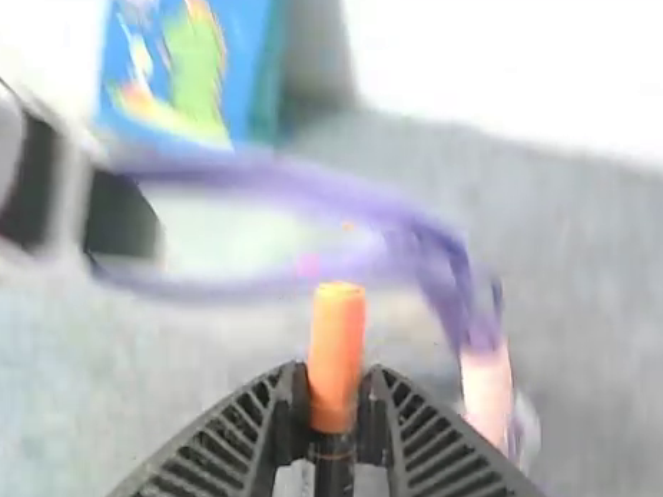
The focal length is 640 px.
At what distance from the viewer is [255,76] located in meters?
0.516

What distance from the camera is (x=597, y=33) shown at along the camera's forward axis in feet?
1.406

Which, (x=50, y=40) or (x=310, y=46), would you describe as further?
(x=50, y=40)

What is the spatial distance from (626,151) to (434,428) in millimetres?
427

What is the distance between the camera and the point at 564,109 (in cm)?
48.0

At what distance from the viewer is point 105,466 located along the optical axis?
0.355 meters

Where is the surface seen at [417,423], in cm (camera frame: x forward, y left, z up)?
(11.0, -1.5, -3.0)

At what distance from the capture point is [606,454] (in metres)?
0.304

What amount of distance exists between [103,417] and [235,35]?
0.984 feet

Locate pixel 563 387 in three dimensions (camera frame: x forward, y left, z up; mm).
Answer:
(336, -123, -74)

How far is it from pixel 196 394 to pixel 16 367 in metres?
0.129

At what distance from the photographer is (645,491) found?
28.7 cm

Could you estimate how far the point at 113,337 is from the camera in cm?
42.7

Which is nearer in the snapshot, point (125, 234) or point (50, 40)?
point (125, 234)

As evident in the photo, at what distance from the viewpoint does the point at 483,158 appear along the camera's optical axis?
49.7cm

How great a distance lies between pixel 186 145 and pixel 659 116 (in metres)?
0.373

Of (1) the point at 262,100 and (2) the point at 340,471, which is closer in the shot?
(2) the point at 340,471

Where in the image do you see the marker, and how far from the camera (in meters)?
[335, 338], 0.121 meters
